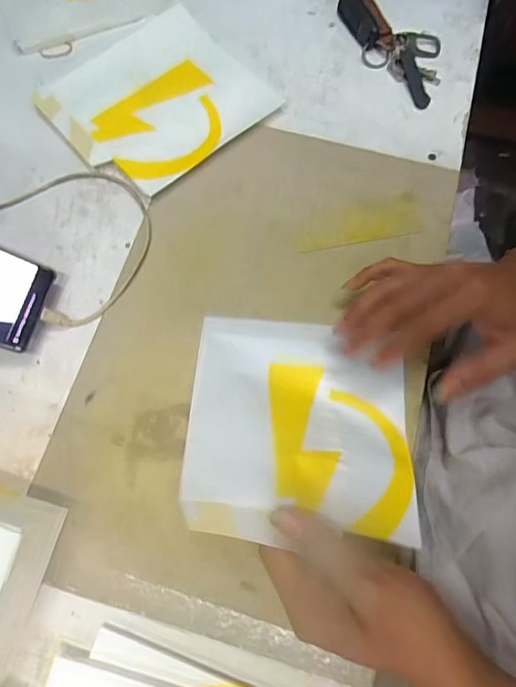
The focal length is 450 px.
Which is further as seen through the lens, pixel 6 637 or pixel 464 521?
pixel 464 521

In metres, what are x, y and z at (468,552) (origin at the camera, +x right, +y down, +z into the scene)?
(0.170, 0.169, 0.375)

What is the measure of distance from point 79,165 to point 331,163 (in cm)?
25.1

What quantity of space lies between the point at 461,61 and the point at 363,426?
0.423m

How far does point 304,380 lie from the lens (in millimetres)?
372

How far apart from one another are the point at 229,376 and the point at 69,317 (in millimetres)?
155

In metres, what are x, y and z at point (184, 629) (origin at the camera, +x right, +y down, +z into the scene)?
(-0.053, 0.205, 0.334)

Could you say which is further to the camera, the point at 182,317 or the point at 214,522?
the point at 182,317

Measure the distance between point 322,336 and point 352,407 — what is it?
64mm

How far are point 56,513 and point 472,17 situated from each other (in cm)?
66.5

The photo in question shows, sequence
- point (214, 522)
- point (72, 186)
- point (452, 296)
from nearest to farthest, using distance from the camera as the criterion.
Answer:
point (214, 522)
point (452, 296)
point (72, 186)

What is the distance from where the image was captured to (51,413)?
1.233 feet

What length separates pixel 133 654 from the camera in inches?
12.81

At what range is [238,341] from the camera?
0.385 meters

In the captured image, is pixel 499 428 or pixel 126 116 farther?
pixel 126 116

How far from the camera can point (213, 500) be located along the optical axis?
0.900 feet

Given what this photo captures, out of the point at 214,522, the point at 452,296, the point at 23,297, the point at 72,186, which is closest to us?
the point at 214,522

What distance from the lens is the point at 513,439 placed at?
384mm

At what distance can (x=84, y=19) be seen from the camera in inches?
18.99

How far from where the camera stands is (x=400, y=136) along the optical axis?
17.91 inches

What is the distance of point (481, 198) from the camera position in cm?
119.0

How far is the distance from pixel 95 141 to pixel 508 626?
560mm

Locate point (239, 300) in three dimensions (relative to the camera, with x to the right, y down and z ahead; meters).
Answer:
(-0.017, -0.040, 0.403)
